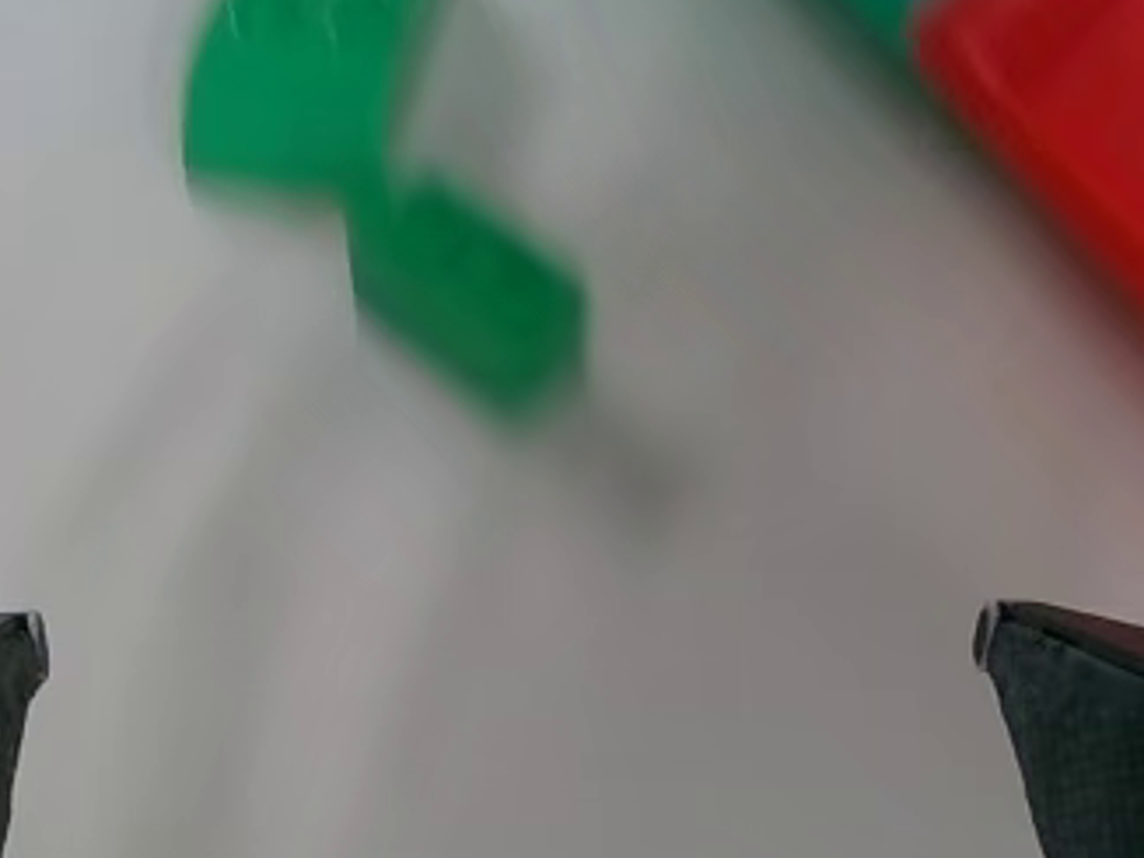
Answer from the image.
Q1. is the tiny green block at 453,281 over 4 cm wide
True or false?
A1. False.

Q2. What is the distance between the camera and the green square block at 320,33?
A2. That's 21.7 cm.

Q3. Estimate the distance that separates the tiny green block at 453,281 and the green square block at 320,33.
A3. About 5.2 cm.

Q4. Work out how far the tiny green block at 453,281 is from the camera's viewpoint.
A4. 19.7 cm from the camera.

